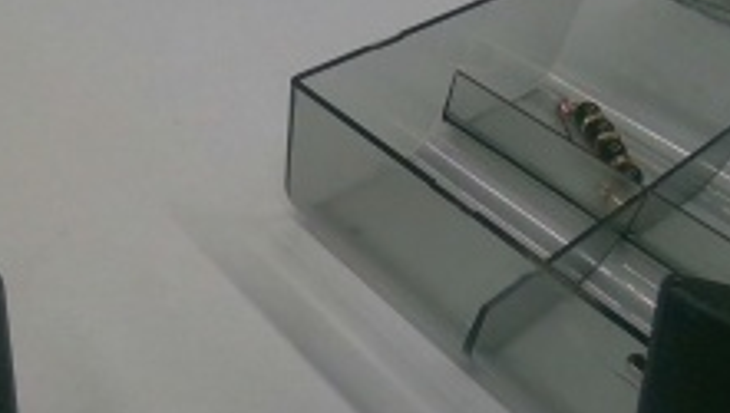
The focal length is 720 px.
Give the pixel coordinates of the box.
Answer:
(606,193)

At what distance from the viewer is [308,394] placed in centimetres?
15.4

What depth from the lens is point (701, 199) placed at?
0.221 m

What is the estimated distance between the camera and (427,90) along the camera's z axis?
0.665ft

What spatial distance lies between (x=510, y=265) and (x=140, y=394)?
0.079 m

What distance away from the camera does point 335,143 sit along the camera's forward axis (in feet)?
0.514

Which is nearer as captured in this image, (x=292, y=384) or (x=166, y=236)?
(x=292, y=384)

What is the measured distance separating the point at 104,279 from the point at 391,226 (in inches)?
2.75

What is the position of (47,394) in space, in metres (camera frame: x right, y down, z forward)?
(-0.067, 0.040, 0.141)

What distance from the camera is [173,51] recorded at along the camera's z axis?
240 mm

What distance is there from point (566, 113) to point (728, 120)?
0.142 feet

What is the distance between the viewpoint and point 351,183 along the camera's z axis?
0.160 m

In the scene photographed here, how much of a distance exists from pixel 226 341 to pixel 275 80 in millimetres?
105

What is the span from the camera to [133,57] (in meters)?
0.235

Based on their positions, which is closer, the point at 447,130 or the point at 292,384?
the point at 292,384

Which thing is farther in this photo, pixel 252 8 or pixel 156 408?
pixel 252 8

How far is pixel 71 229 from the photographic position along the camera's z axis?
0.175 meters

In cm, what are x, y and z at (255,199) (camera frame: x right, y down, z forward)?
(-3.0, -0.2, 19.4)
